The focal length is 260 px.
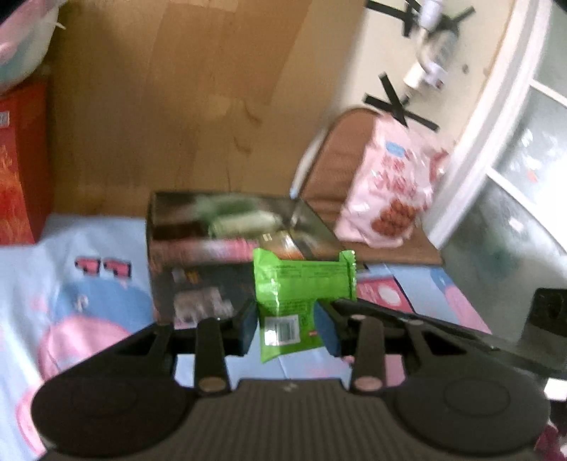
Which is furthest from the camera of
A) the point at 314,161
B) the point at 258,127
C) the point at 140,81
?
the point at 314,161

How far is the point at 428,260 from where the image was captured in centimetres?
52.2

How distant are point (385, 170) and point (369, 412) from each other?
407 millimetres

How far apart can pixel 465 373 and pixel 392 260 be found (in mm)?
437

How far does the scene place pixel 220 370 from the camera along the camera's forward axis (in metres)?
0.07

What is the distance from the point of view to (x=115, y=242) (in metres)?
0.29

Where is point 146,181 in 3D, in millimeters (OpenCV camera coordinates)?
(-222, -97, 357)

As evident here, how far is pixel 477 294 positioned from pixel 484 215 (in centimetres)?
19.7

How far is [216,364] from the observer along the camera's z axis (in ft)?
0.23

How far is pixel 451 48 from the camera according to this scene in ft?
1.06

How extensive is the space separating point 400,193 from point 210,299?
0.35 m

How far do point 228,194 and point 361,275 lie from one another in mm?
241

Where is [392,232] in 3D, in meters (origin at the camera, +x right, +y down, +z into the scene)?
(0.197, -0.021, 0.483)

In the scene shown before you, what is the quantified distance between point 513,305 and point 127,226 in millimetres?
789

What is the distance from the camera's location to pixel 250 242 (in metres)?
0.32

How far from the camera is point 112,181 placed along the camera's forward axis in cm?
32.9

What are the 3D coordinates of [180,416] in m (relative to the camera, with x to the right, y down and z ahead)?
(-0.024, 0.039, 0.046)

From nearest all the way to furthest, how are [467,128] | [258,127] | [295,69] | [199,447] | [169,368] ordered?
[199,447], [169,368], [295,69], [258,127], [467,128]

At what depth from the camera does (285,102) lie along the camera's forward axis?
348mm

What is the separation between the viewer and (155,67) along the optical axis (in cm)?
24.9

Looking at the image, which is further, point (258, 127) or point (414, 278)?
point (414, 278)

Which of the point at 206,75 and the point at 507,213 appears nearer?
the point at 206,75

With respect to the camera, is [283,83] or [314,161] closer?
[283,83]
